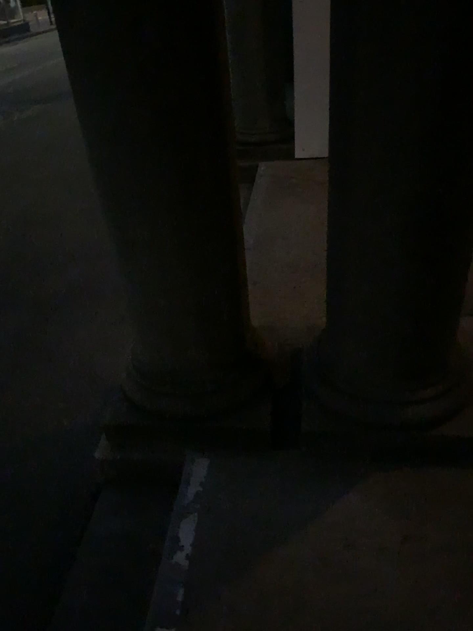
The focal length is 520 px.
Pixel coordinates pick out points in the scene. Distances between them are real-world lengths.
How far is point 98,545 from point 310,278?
1.52 m

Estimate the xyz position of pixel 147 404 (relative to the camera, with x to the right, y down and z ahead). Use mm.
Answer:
(-299, 326, 1781)

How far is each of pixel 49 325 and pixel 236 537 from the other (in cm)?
182

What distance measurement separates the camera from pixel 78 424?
2.20 metres

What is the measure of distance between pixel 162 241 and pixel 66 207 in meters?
3.30

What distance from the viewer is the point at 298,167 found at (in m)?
3.88

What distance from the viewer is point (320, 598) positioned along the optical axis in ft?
4.38

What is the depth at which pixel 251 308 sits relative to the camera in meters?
2.43

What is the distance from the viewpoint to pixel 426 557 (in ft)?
4.57

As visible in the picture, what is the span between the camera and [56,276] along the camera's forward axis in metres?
3.38

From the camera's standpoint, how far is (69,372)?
2.51m

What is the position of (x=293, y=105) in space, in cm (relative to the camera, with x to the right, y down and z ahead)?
(45, -158, 408)

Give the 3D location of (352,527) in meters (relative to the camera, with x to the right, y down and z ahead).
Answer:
(0.33, 0.62, 1.49)

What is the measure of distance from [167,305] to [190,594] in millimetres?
791

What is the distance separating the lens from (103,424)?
192cm

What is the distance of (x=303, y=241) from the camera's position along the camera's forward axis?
2941mm
